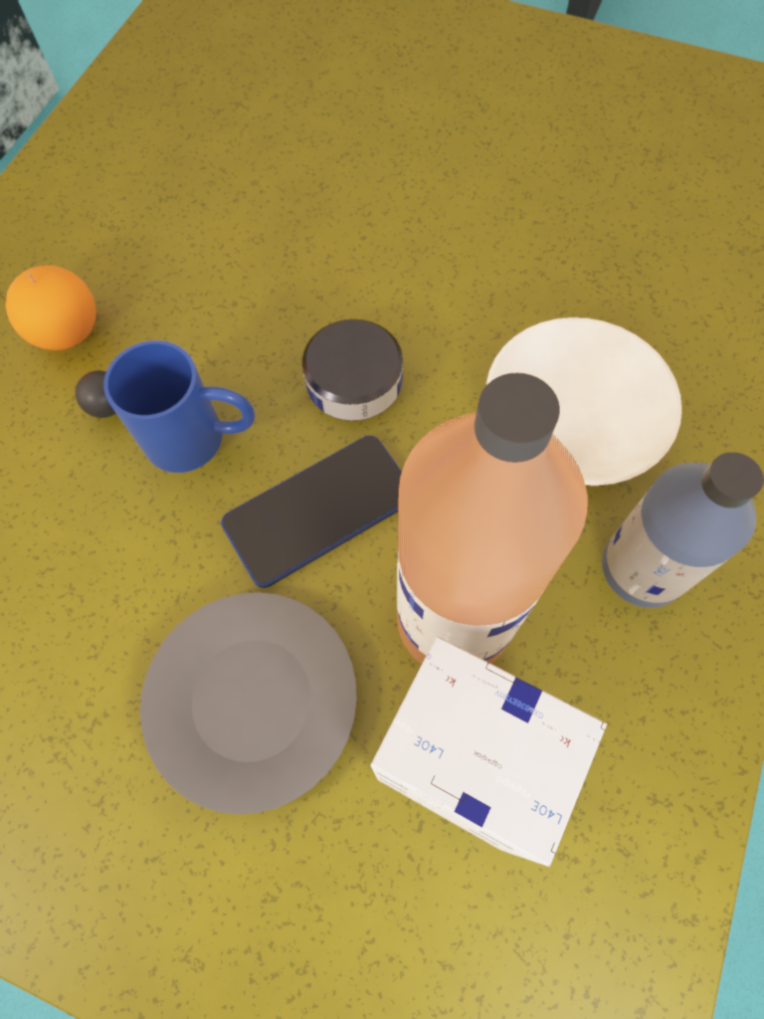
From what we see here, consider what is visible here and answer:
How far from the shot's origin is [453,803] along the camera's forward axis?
0.346 m

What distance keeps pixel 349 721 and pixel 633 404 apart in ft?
1.147

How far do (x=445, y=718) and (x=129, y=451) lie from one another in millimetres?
384

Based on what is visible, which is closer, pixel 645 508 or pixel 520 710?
pixel 520 710

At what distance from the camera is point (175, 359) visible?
56.4 centimetres

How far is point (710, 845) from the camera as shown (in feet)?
1.608

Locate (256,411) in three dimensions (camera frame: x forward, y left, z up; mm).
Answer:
(627, 109, 85)

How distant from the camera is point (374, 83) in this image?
0.783 meters

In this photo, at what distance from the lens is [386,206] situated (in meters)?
0.715

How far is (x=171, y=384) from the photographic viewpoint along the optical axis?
600mm

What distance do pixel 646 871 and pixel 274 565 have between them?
337mm

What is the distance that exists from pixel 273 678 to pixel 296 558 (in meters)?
0.092

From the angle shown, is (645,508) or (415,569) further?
(645,508)

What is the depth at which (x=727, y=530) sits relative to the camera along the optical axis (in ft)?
1.430

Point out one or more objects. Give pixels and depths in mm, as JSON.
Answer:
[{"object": "ball", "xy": [94, 395], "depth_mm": 593}, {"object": "bottle", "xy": [683, 529], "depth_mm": 444}]

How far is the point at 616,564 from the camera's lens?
535mm

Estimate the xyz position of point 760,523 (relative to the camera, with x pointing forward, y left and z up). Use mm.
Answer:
(579, -303, -12)

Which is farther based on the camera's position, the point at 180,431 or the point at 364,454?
the point at 364,454
